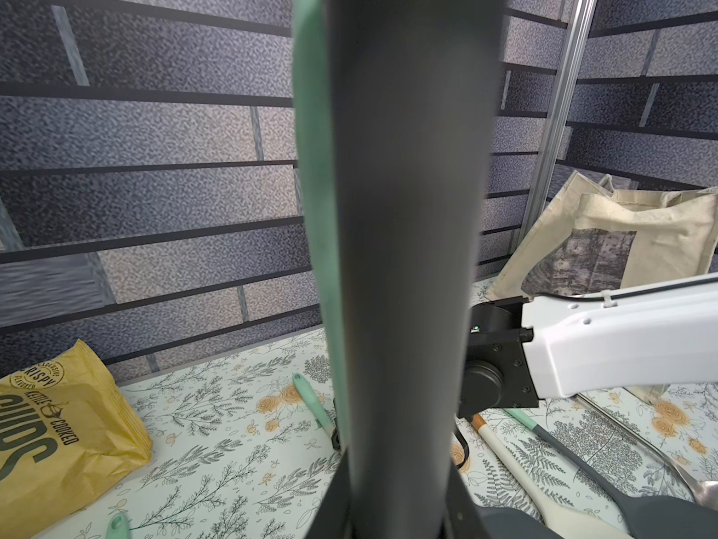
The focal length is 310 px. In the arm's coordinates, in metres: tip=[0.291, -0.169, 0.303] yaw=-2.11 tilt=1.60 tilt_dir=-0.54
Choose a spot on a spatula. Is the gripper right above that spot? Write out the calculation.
Spatula: pixel (669, 524)
Spot straight below the gripper: below the image
Gap right in the image ≈ 0.309 m
Gap up in the image ≈ 0.128 m
Image right, in the arm's axes = (cos(yaw), sin(yaw)) = (cos(-2.11), sin(-2.11)) = (-0.513, -0.858)
Image up, in the arm's axes = (-sin(yaw), cos(yaw)) = (0.858, -0.513)
Move = gap right × image right + gap up × image up = 0.309 × (-0.513, -0.858) + 0.128 × (0.858, -0.513) = (-0.049, -0.331) m
Goal = tip + move = (0.291, -0.169) + (-0.049, -0.331) = (0.242, -0.500) m
Distance to move = √((-0.049)² + (-0.331)²) = 0.335 m
Lined up (within 0.02 m)? 0.335 ≥ 0.02, so no
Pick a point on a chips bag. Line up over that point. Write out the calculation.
Chips bag: pixel (47, 435)
Spot straight below the gripper: below the image
Gap right in the image ≈ -0.357 m
Gap up in the image ≈ 0.163 m
Image right, in the arm's axes = (cos(yaw), sin(yaw)) = (cos(-2.11), sin(-2.11)) = (-0.513, -0.858)
Image up, in the arm's axes = (-sin(yaw), cos(yaw)) = (0.858, -0.513)
Move = gap right × image right + gap up × image up = -0.357 × (-0.513, -0.858) + 0.163 × (0.858, -0.513) = (0.323, 0.223) m
Goal = tip + move = (0.291, -0.169) + (0.323, 0.223) = (0.614, 0.054) m
Distance to move = √(0.323² + 0.223²) = 0.393 m
Already lined up (within 0.02 m)? 0.393 ≥ 0.02, so no
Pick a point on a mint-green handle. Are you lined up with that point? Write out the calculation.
Mint-green handle: pixel (301, 384)
Spot straight below the gripper: below the image
Gap right in the image ≈ -0.133 m
Gap up in the image ≈ 0.305 m
Image right, in the arm's axes = (cos(yaw), sin(yaw)) = (cos(-2.11), sin(-2.11)) = (-0.513, -0.858)
Image up, in the arm's axes = (-sin(yaw), cos(yaw)) = (0.858, -0.513)
Move = gap right × image right + gap up × image up = -0.133 × (-0.513, -0.858) + 0.305 × (0.858, -0.513) = (0.330, -0.042) m
Goal = tip + move = (0.291, -0.169) + (0.330, -0.042) = (0.621, -0.211) m
Distance to move = √(0.330² + (-0.042)²) = 0.333 m
Lined up (within 0.02 m)? 0.333 ≥ 0.02, so no
